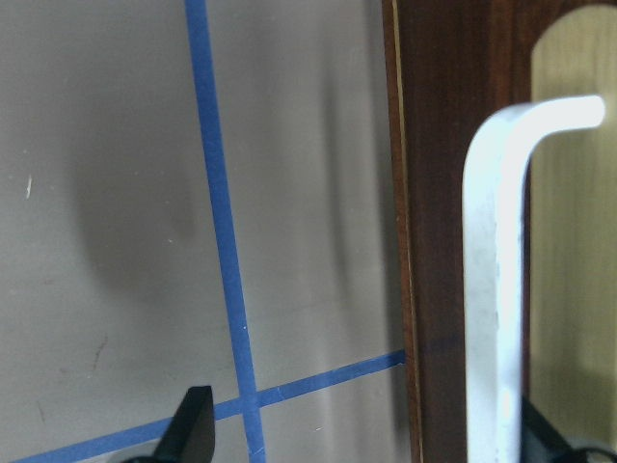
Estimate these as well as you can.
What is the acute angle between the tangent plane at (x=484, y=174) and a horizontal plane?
88°

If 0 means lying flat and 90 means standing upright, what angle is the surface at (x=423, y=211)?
89°

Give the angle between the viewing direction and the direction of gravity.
24°

